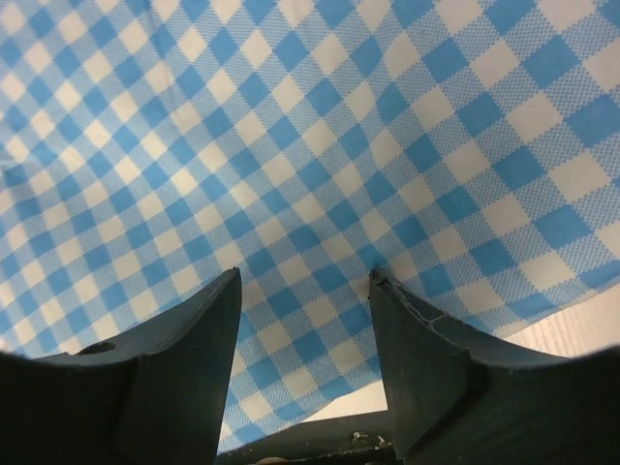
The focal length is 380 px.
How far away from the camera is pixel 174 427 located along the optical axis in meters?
0.077

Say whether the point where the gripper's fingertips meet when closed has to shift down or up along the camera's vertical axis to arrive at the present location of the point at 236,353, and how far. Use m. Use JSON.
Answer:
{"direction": "down", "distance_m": 0.036}

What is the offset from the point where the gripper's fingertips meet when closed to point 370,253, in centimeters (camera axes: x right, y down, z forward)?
(2.6, -0.8, 0.3)

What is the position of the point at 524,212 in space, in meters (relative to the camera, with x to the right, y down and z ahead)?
(0.068, -0.006, 0.122)

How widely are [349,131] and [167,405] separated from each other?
0.115m

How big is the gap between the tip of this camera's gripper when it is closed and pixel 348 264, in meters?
0.019

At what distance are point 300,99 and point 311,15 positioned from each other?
0.099ft

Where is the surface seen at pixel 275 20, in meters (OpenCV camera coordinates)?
(-0.014, -0.082, 0.147)

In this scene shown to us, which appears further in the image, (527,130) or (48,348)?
(48,348)

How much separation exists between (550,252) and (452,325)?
0.174 ft

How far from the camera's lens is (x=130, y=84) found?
0.559ft

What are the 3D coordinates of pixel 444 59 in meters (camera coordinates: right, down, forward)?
(0.044, -0.058, 0.126)

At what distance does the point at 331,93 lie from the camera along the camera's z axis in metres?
0.150

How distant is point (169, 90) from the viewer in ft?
0.549

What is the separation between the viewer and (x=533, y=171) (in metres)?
0.118

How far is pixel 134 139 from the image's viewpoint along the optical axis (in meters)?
0.174

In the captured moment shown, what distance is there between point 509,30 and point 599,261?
0.075m

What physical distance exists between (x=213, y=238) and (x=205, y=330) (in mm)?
78

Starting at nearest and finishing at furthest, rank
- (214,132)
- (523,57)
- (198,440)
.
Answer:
1. (198,440)
2. (523,57)
3. (214,132)

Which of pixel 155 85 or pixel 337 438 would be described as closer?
pixel 155 85

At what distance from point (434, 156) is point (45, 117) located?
18.0cm

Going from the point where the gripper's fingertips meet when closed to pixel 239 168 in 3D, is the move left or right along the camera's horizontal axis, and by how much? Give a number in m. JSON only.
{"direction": "left", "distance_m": 0.029}

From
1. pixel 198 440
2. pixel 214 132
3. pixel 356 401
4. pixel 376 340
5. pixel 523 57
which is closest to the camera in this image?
pixel 198 440

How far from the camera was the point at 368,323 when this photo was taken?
0.151m

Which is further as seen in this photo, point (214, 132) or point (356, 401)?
point (356, 401)

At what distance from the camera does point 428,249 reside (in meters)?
0.139

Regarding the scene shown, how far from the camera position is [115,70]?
0.170 meters
